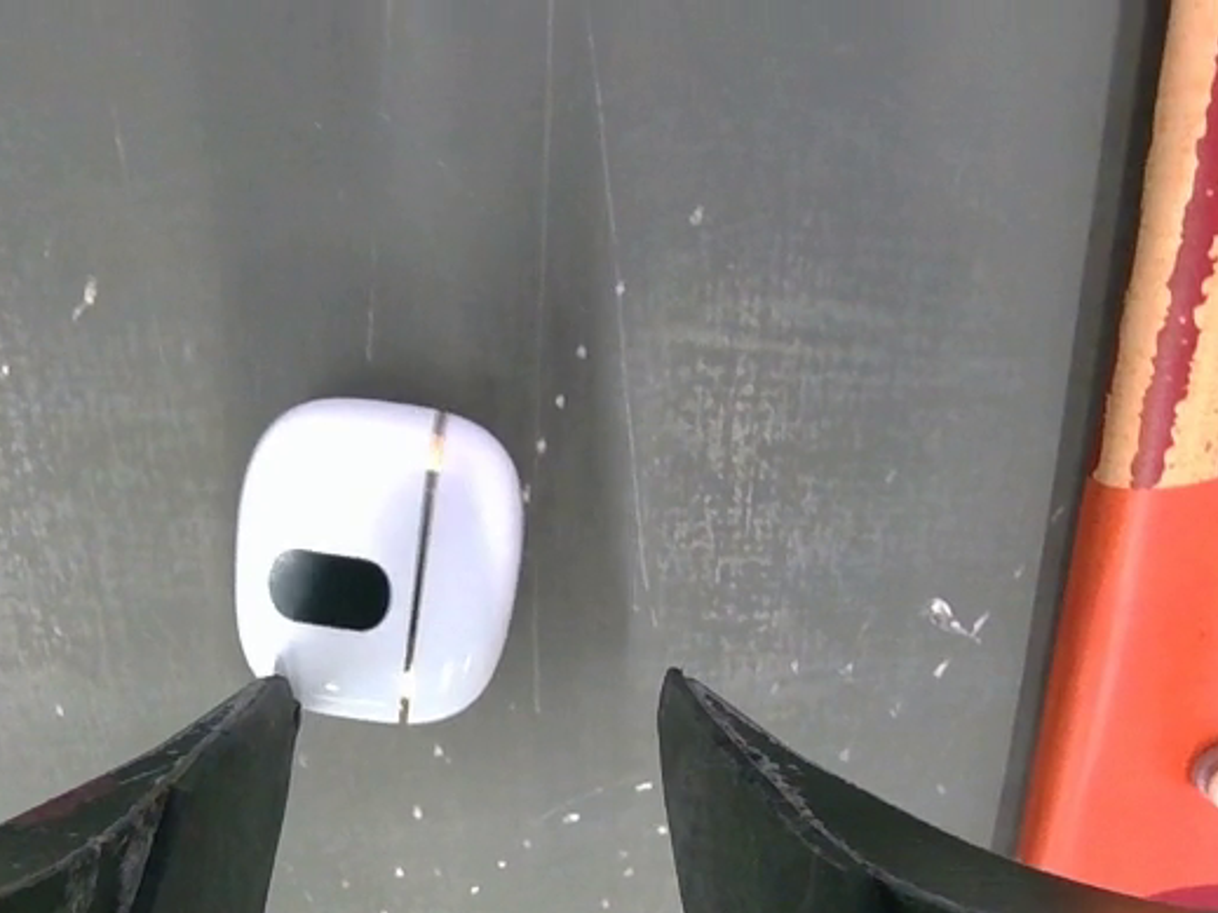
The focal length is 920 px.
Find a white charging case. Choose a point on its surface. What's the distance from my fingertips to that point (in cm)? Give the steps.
Where the fingertips would meet: pixel (476, 696), depth: about 14.9 cm
White charging case: pixel (379, 559), depth: about 14.0 cm
Forward = object depth - fingertip depth = 14.0 - 14.9 = -0.9 cm
Right of the fingertips: about -1.5 cm
Down from the fingertips: about -2.2 cm
Total distance = sqrt(forward^2 + right^2 + down^2) = sqrt((-0.9)^2 + (-1.5)^2 + (-2.2)^2) = 2.8 cm
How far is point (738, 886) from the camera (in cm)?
10.3
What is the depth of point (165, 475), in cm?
15.8
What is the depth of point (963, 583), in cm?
16.8
